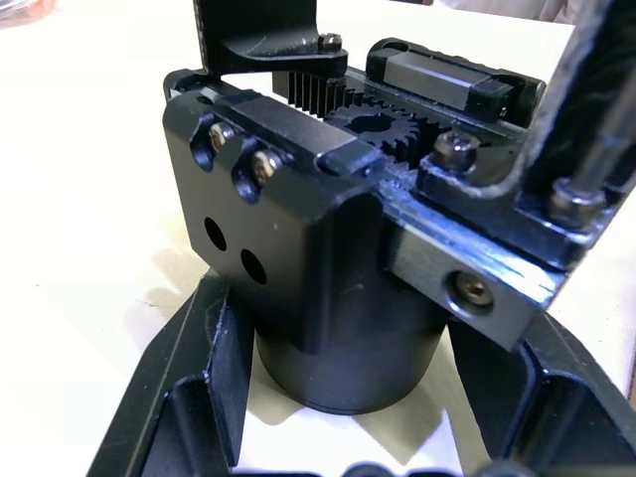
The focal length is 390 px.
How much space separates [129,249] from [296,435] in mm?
80

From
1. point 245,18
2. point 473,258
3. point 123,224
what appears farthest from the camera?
point 123,224

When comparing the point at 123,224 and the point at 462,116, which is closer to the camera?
the point at 462,116

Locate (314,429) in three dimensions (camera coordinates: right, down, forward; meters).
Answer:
(0.000, 0.045, 0.087)

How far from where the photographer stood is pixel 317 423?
8.7 centimetres

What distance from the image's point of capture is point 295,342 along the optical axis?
0.211 feet

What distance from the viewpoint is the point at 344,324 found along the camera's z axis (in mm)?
61

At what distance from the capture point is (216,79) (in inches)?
2.87

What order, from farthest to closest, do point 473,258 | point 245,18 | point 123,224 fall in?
1. point 123,224
2. point 245,18
3. point 473,258

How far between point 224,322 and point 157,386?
14 millimetres

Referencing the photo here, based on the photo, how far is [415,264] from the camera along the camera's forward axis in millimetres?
55

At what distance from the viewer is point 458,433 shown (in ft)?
0.290

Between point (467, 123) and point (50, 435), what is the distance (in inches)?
4.13

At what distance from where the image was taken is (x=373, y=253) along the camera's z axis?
2.21 inches

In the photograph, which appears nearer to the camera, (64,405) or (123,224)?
(64,405)

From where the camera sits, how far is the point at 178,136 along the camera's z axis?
63 mm

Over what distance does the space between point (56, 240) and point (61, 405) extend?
0.062m

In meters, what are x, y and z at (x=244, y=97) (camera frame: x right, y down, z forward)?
(-0.011, -0.022, 0.065)

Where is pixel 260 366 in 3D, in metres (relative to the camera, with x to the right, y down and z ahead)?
(-0.012, 0.031, 0.089)

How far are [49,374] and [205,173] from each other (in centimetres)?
7.1

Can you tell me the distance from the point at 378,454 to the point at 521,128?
7.3 cm

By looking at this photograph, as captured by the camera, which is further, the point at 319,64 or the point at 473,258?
the point at 319,64

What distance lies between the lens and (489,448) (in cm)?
7.0
